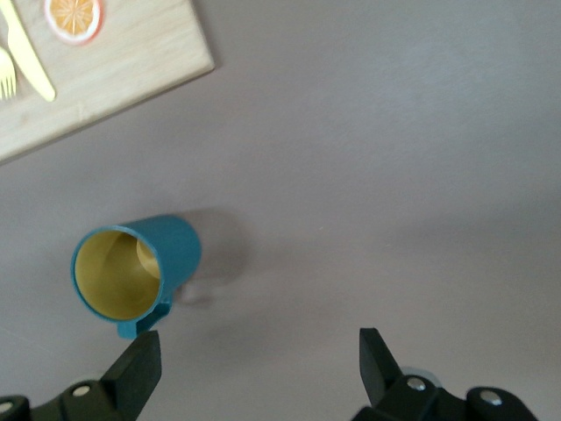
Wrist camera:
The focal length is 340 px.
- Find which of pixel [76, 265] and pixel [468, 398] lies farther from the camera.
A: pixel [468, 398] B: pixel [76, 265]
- B
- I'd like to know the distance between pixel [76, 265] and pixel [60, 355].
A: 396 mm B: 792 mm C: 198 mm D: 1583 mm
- C
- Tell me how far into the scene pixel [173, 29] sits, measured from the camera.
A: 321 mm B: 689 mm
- A
